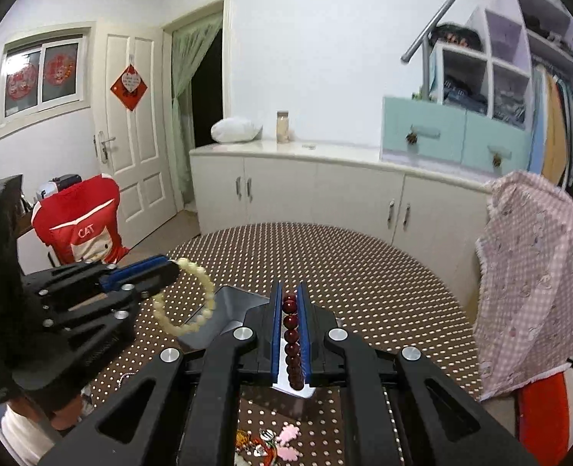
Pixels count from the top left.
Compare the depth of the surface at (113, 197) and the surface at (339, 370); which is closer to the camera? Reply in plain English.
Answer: It's the surface at (339, 370).
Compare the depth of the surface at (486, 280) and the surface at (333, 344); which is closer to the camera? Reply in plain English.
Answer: It's the surface at (333, 344).
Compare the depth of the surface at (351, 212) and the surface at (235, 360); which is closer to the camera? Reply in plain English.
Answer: It's the surface at (235, 360).
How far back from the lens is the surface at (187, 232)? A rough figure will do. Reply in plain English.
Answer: Close to 199 cm.
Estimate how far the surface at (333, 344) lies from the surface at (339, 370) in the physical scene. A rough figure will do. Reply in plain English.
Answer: Just about 1 cm.
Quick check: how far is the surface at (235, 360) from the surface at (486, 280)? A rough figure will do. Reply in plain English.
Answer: Around 109 cm, point to point.
